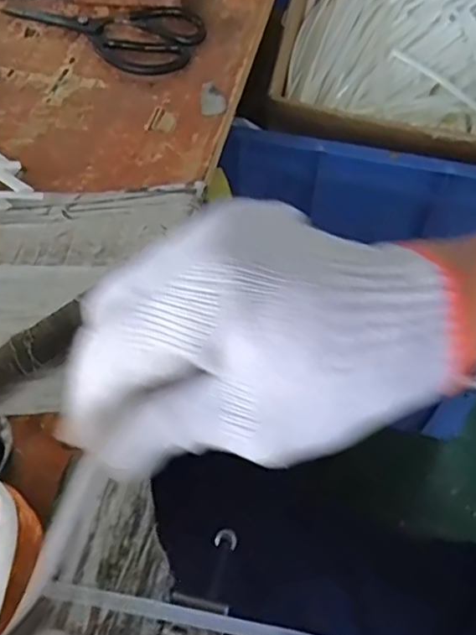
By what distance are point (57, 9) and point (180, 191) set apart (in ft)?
1.12

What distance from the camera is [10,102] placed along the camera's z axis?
1.882 feet

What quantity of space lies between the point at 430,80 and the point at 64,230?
607 mm

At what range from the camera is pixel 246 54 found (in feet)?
2.06

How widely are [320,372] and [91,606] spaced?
0.12 metres

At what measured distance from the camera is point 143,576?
236mm

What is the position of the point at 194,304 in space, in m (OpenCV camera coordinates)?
(-0.014, -0.004, 0.189)

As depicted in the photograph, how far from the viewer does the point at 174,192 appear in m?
0.50

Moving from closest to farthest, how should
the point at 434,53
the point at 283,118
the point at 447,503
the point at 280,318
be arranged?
1. the point at 280,318
2. the point at 283,118
3. the point at 434,53
4. the point at 447,503

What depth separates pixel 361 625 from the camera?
17.89 inches

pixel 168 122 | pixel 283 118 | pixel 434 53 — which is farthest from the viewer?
pixel 434 53

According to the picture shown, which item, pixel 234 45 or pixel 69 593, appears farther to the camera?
pixel 234 45

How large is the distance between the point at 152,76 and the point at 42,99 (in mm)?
113

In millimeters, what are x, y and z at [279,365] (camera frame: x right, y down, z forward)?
(13, 15, 192)

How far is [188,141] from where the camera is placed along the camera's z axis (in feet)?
1.77

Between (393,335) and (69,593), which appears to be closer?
(393,335)

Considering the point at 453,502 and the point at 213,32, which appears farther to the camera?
the point at 453,502

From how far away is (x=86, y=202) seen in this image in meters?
0.49

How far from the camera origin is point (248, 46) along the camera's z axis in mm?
638

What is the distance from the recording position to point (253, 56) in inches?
25.05

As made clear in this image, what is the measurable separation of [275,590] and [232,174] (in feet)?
1.56

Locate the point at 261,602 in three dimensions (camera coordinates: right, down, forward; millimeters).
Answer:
(17, 211, 460)

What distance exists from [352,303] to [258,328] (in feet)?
0.11
